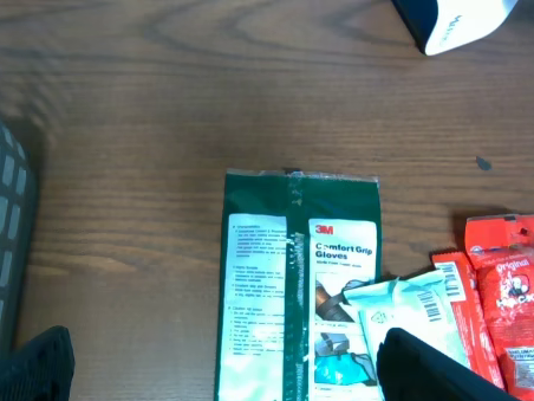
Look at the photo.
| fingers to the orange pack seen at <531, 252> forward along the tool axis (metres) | 0.190 |
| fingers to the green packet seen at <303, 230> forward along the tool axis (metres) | 0.222 |
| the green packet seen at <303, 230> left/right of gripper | right |
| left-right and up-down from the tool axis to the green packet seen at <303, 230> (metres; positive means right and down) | +0.070, +0.087 |
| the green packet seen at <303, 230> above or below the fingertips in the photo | above |
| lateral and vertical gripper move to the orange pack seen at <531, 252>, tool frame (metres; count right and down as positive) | +0.248, +0.091 |
